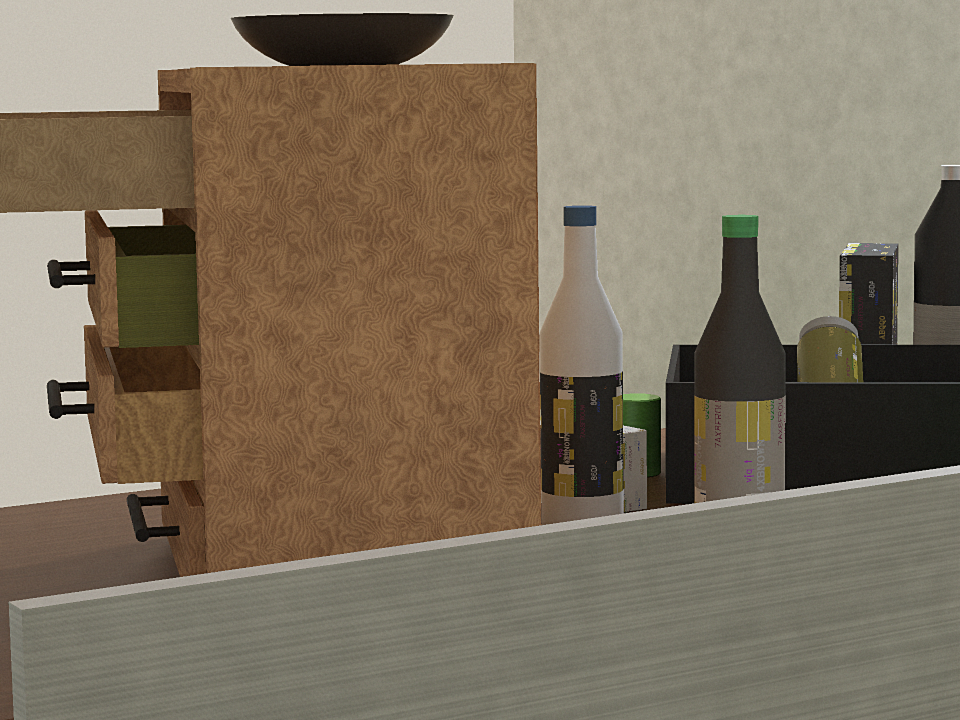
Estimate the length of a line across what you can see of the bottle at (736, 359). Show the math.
True size: about 7.4 cm
Endpoints: (695, 359), (784, 359)
Apparent size = 784 - 695 = 89 px
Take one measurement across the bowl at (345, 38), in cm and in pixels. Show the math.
True size: about 15.6 cm
Endpoints: (245, 40), (440, 37)
Apparent size = sqrt((440 - 245)^2 + (40 - 37)^2) = 195 px
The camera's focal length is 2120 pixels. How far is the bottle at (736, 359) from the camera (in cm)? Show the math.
Distance from the camera = focal length * true size / apparent size = 2120 * 7.4 / 89 = 176.3 cm
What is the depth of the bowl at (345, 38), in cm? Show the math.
Distance from the camera = focal length * true size / apparent size = 2120 * 15.6 / 195 = 169.6 cm
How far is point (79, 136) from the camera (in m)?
1.553
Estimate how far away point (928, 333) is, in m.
2.415
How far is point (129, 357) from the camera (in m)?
1.908
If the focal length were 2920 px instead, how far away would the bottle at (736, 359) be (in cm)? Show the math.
Distance from the camera = focal length * true size / apparent size = 2920 * 7.4 / 89 = 242.8 cm
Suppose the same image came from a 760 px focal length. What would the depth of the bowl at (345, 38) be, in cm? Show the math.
Distance from the camera = focal length * true size / apparent size = 760 * 15.6 / 195 = 60.8 cm
